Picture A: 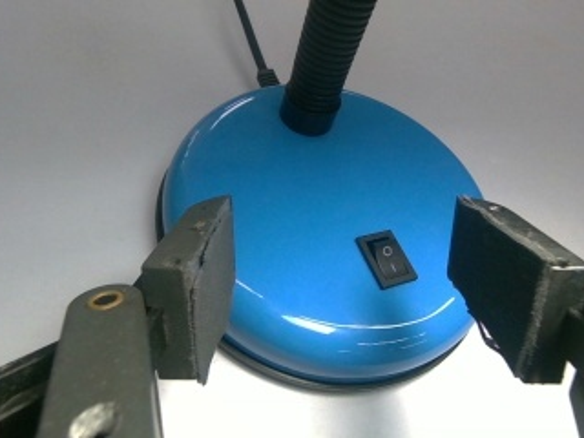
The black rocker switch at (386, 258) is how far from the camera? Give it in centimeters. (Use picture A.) 14.0
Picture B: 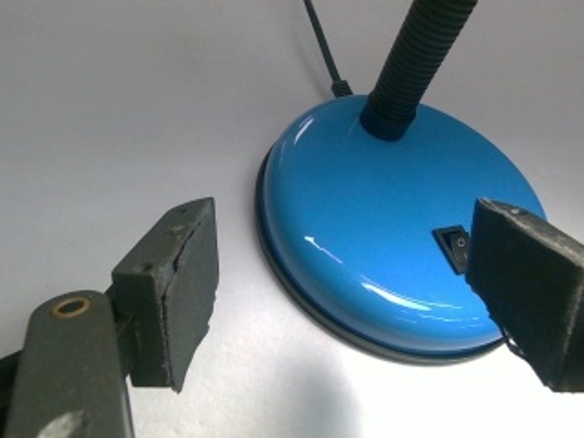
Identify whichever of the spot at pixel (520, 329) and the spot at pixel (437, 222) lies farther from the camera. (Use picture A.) spot at pixel (437, 222)
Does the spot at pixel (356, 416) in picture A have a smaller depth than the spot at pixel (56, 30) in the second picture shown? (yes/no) yes
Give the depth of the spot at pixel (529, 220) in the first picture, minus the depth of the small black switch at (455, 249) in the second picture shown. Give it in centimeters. 4.6
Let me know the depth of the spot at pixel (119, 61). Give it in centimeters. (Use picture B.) 22.8
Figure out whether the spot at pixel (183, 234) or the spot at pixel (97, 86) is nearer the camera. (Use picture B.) spot at pixel (183, 234)
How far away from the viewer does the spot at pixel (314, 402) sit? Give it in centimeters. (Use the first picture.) 13.3
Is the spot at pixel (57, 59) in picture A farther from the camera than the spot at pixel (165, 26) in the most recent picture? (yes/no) no
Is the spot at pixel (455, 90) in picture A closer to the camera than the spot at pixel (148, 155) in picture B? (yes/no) no
